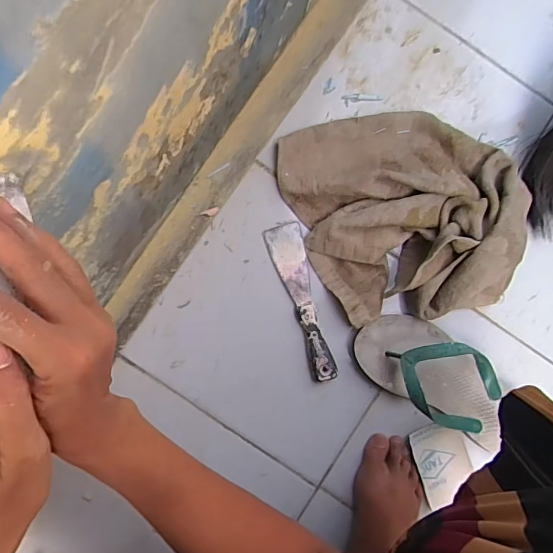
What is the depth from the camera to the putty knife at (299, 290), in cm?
57.3
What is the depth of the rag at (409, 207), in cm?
56.5
